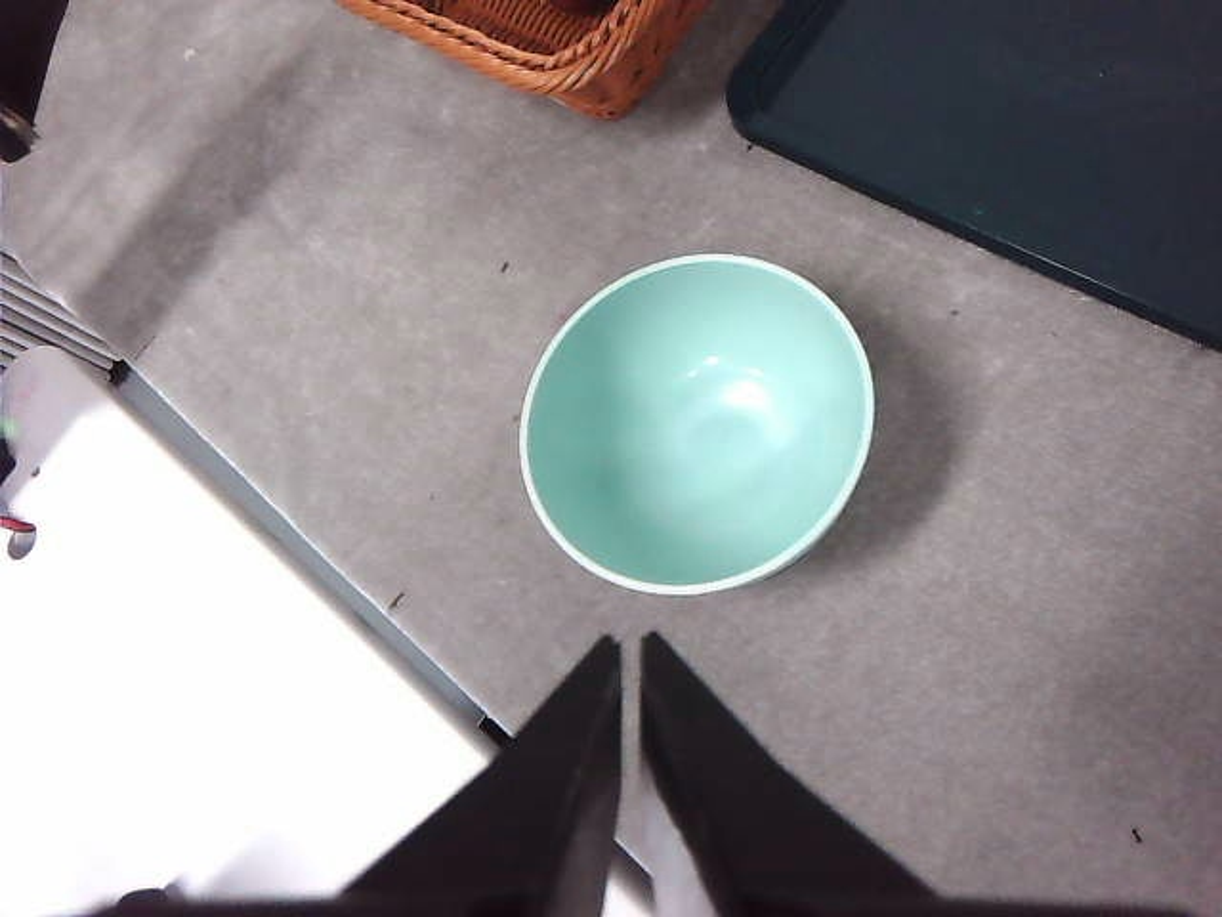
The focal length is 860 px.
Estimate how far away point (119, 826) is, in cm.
36.8
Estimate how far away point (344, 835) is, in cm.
33.2
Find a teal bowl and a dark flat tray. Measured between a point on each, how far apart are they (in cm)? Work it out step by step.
Teal bowl: at (697, 423), depth ≈ 33.9 cm
Dark flat tray: at (1012, 134), depth ≈ 33.2 cm
Gap in the image plane ≈ 16.3 cm
Depth gap = 33.9 - 33.2 = 0.7 cm
Total distance = √(gap in the image plane² + depth gap²) = √(16.3² + 0.7²) = 16.3 cm
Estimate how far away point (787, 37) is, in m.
0.38
